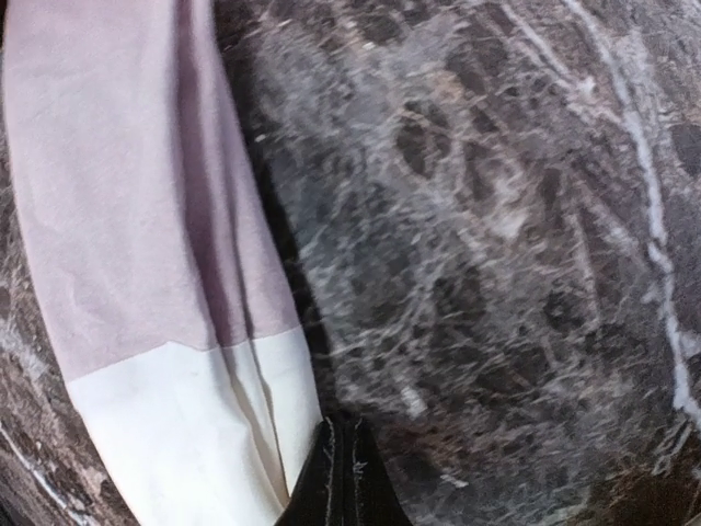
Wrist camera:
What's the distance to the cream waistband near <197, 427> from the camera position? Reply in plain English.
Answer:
Seen from the camera, the cream waistband near <197, 427> lies at a depth of 10 cm.
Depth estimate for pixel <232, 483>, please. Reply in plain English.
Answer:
Pixel <232, 483> appears at a camera distance of 9 cm.
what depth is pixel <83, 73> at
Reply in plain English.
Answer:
From the lens, pixel <83, 73> is about 9 cm away.
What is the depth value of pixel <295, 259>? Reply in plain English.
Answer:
Pixel <295, 259> appears at a camera distance of 9 cm.
